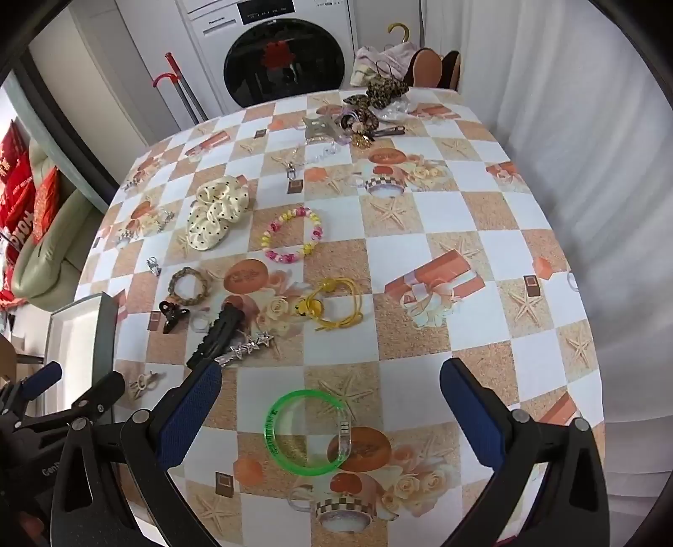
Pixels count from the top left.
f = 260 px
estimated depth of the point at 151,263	30.0 cm
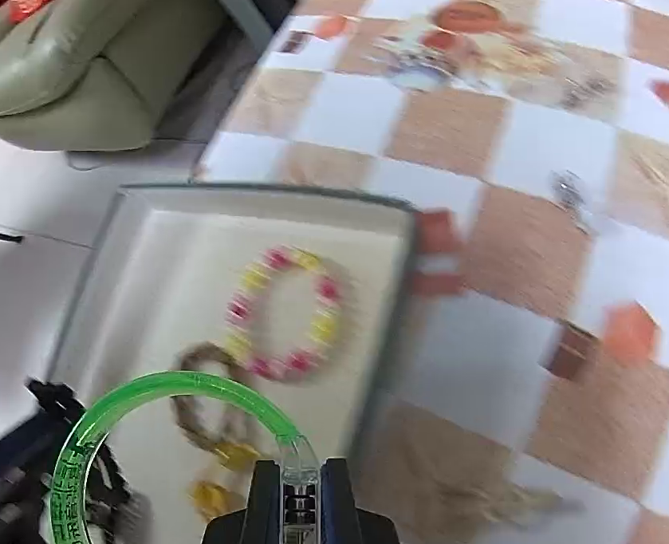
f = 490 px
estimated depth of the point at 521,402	21.4 cm
